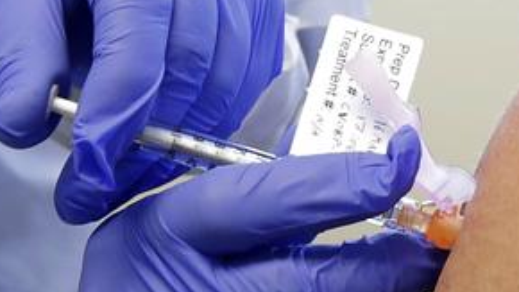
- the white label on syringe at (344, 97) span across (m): 0.03
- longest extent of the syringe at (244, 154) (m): 0.13
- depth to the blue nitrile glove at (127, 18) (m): 0.52
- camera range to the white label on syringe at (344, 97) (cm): 50
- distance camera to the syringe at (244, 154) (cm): 53
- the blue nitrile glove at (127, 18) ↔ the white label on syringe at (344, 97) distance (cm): 7
